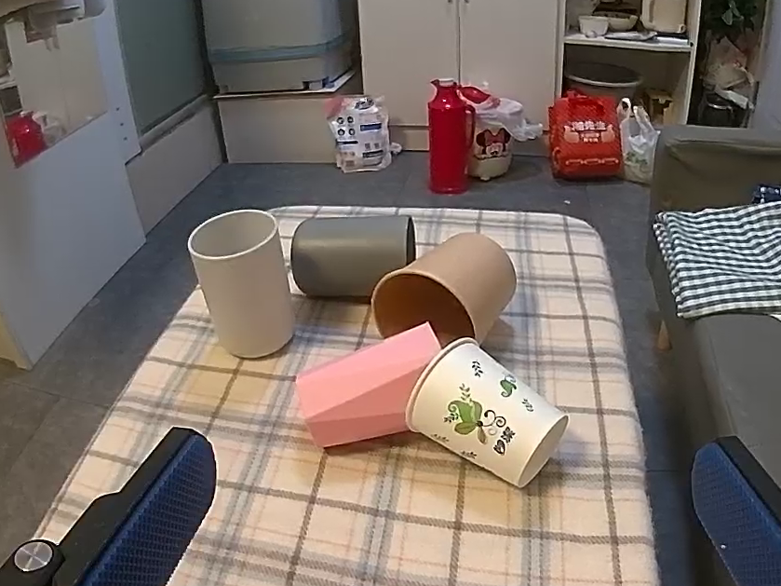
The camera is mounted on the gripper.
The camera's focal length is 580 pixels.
If a laser pointer held at the cream cup at (244, 283) put its dot on the pink faceted cup at (365, 400), in which direction across the image was it shining, right or left?
right
So that the arms' paths don't cross, which object should the right-hand arm in the image handle, the pink faceted cup at (365, 400) or the cream cup at (244, 283)?
the pink faceted cup
